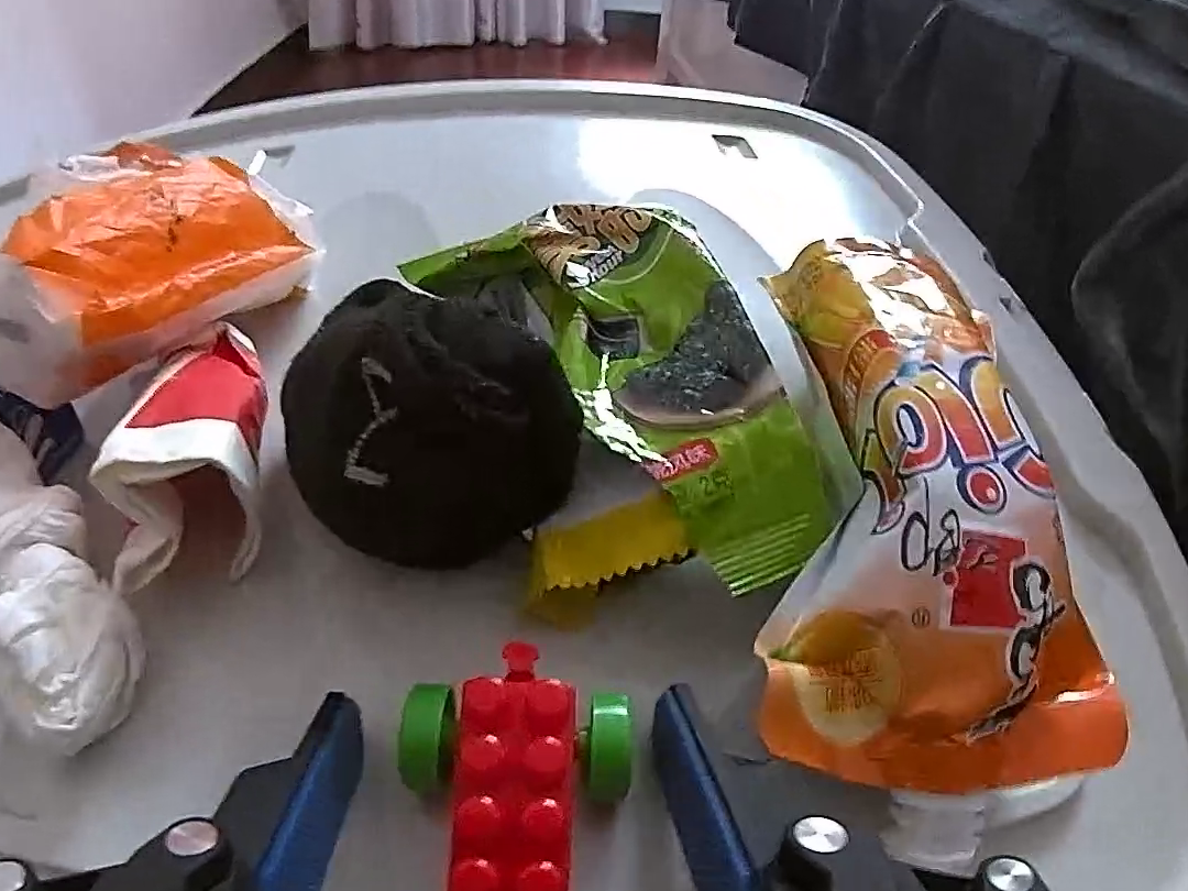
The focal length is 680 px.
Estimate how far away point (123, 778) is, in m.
0.119
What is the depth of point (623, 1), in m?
1.463
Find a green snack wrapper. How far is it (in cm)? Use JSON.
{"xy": [670, 374], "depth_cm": 13.3}
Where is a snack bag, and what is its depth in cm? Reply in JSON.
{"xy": [127, 265], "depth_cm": 13.6}
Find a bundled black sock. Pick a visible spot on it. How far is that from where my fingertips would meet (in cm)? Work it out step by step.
Where the fingertips would meet: at (516, 732), depth ~ 12.9 cm
Bundled black sock: at (432, 424), depth ~ 11.0 cm
Ahead = object depth - fingertip depth = 11.0 - 12.9 = -1.9 cm
Right of the fingertips ~ -1.4 cm
Down from the fingertips ~ -5.7 cm
Straight-line distance = sqrt(ahead**2 + right**2 + down**2) = sqrt((-1.9)**2 + (-1.4)**2 + (-5.7)**2) = 6.2 cm
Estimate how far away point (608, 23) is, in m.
1.523
